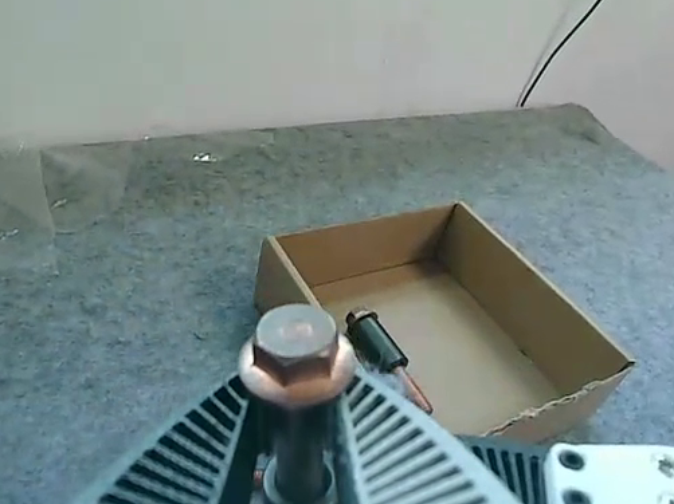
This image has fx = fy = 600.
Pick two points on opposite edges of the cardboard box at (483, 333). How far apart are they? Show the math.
Physical span ≈ 18.6 cm
Opposite edges: (317, 229), (598, 405)
Span in pixels = √((598 - 317)² + (405 - 229)²) = 332 px
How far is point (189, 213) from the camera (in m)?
0.434
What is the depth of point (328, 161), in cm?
52.6
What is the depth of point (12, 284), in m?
0.353
